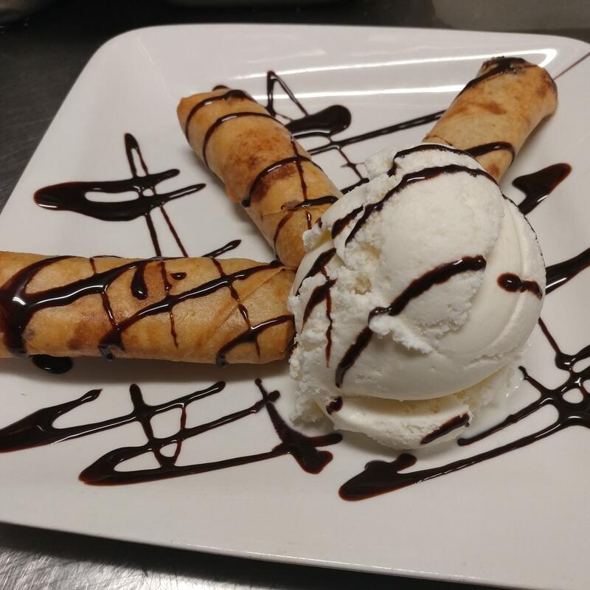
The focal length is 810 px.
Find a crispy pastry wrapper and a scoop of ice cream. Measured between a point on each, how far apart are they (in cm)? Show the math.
Crispy pastry wrapper: at (251, 161), depth: about 24.4 cm
Scoop of ice cream: at (413, 296), depth: about 19.0 cm
Difference in the image plane: about 5.8 cm
Depth difference = 24.4 - 19.0 = 5.4 cm
Distance = sqrt(difference in the image plane^2 + depth difference^2) = sqrt(5.8^2 + 5.4^2) = 7.9 cm
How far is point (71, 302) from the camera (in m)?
0.22
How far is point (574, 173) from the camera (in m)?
0.25
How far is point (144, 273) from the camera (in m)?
0.22
